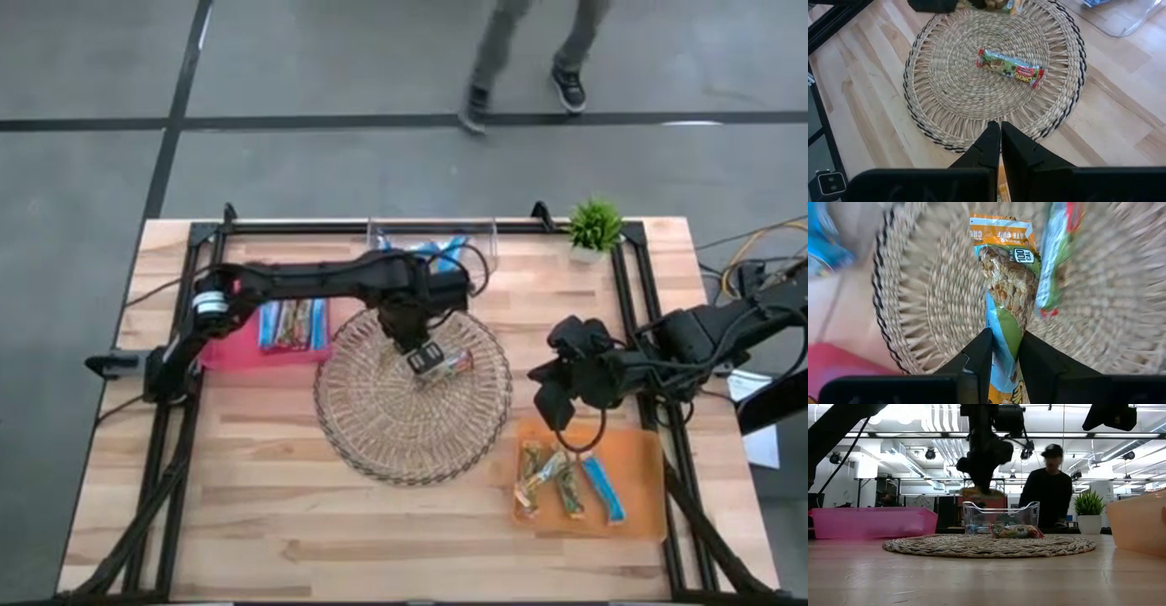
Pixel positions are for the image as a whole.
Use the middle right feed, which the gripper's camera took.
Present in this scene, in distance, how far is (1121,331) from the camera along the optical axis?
0.216 metres

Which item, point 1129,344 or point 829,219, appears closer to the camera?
point 829,219

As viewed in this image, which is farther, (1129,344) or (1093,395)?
(1129,344)

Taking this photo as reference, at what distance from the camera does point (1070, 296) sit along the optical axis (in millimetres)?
202

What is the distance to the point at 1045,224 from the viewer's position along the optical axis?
182 mm

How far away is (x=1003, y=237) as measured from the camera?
86 mm

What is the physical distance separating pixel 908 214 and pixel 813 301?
0.153 metres

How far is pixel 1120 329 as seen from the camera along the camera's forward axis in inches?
8.46

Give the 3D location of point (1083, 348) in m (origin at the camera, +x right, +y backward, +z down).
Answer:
(0.116, -0.221, 0.054)

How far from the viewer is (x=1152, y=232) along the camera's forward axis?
187 mm

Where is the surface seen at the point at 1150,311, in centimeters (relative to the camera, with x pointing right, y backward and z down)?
(18.9, -20.9, 0.8)

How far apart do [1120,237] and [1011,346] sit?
181mm

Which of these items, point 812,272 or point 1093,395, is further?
point 812,272

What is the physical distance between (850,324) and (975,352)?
216mm

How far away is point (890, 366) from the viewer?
23.2cm

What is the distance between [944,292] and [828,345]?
163 millimetres

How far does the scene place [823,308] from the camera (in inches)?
8.31
